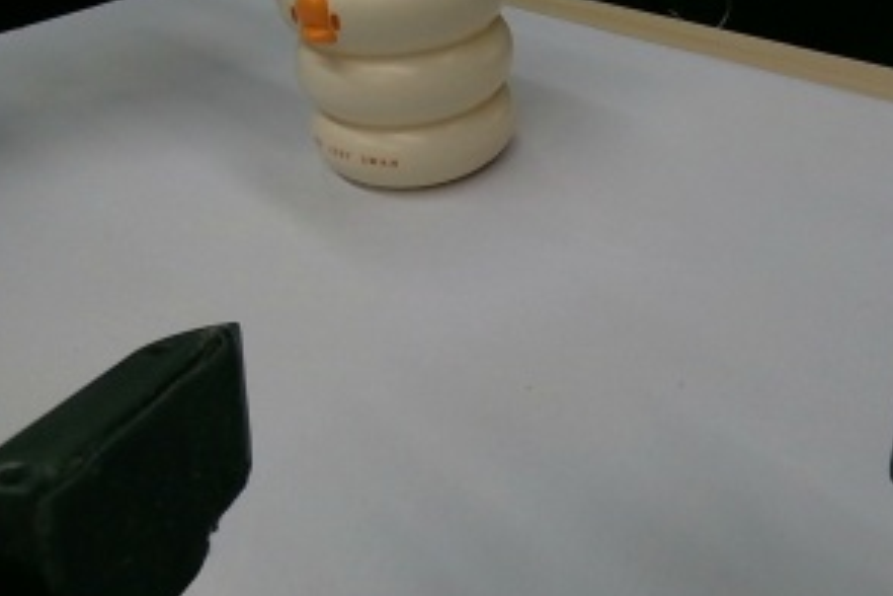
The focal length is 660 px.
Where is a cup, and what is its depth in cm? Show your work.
Pixel: (402, 59)
Edges: (299, 62), (511, 54)
Size in pixels = √((511 − 299)² + (62 − 54)²) = 212 px
Real size ≈ 9.4 cm
Depth = focal length × real size / size in pixels = 660 × 9.4 / 212 = 29.3 cm
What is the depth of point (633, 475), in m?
0.197
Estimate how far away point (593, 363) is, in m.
0.231
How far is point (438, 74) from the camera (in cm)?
28.1
